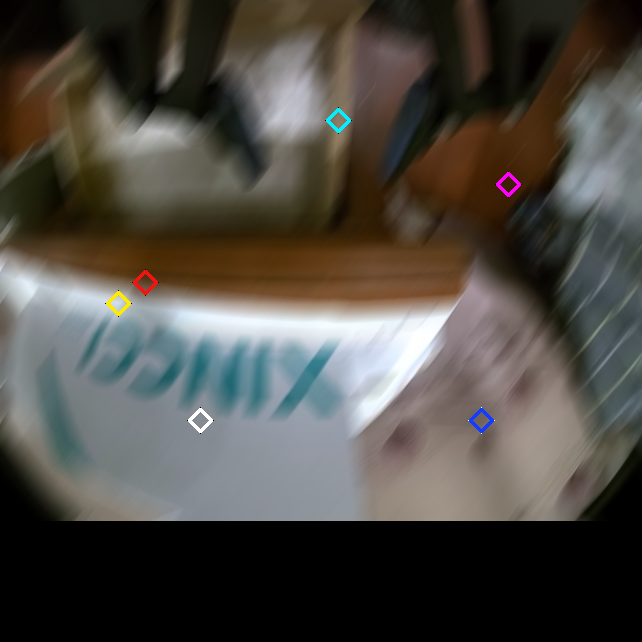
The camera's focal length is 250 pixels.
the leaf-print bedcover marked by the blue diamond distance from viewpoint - 30.4 cm
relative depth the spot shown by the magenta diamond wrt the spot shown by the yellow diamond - 50.5 cm
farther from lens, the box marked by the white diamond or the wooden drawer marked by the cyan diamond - the wooden drawer
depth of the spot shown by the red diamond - 10.0 cm
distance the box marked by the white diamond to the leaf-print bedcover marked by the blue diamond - 48.5 cm
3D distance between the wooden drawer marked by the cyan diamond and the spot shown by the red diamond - 19.6 cm
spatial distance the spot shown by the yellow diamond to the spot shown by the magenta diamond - 89.8 cm
